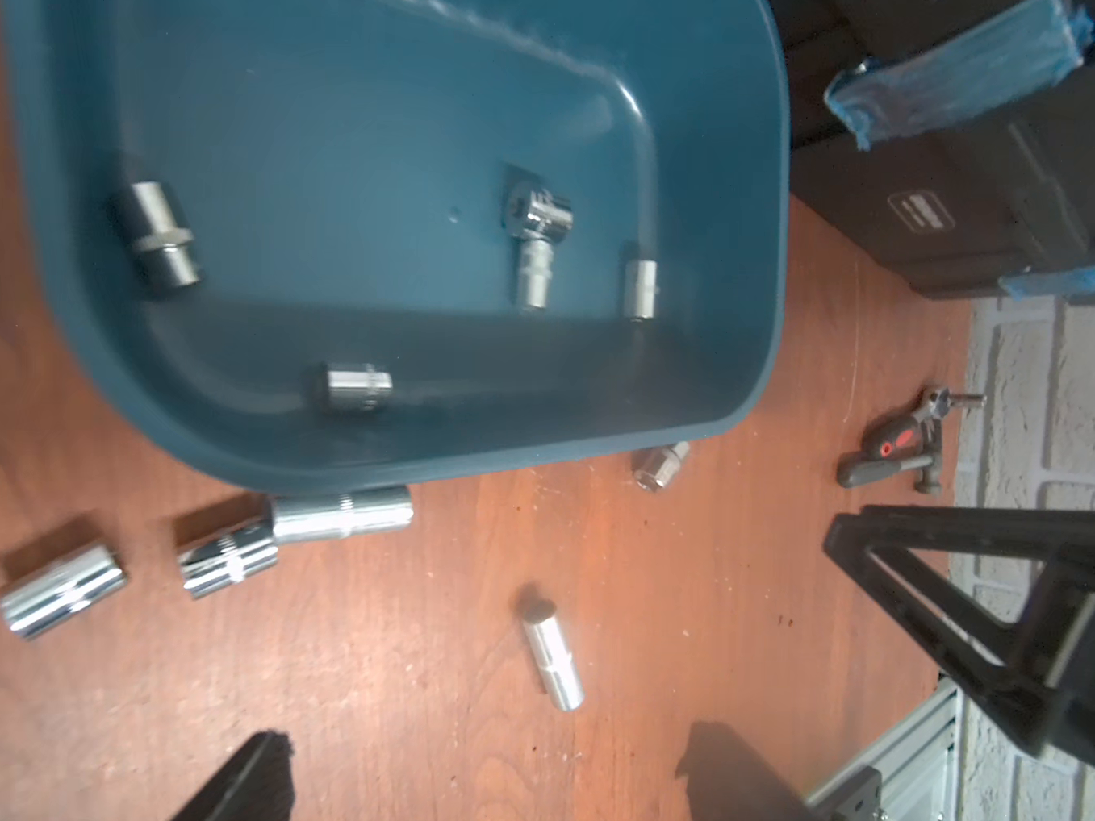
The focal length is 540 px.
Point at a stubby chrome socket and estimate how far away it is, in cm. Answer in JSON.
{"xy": [148, 216], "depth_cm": 14.5}
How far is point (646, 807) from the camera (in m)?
0.311
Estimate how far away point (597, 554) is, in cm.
27.4
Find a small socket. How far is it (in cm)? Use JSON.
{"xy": [659, 461], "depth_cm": 27.6}
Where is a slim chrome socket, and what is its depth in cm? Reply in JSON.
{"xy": [83, 576], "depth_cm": 14.4}
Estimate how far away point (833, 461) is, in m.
0.406
